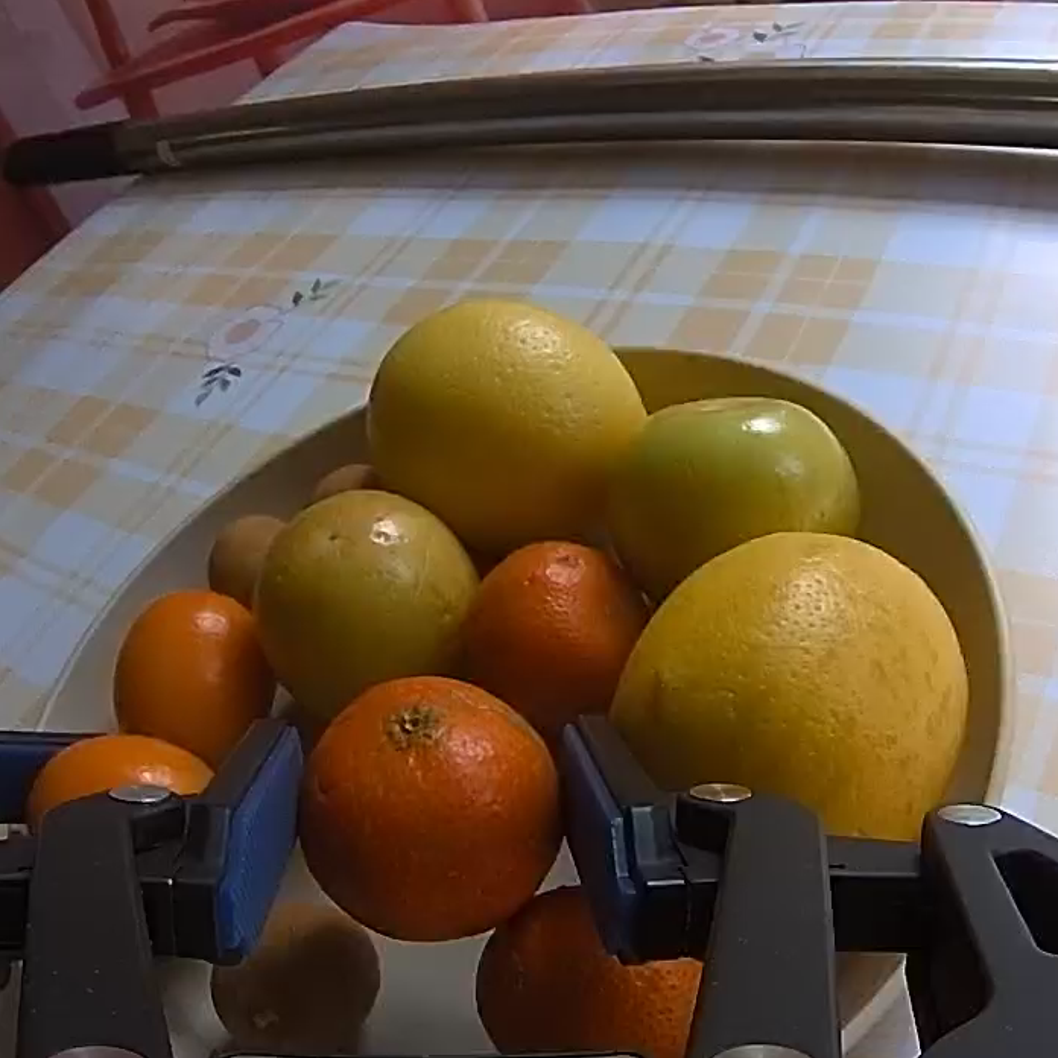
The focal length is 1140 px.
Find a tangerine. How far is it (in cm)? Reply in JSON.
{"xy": [427, 809], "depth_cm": 12.9}
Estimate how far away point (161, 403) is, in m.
0.383
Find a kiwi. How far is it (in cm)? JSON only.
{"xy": [301, 994], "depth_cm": 17.7}
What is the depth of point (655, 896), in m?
0.095
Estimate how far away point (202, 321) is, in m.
0.417
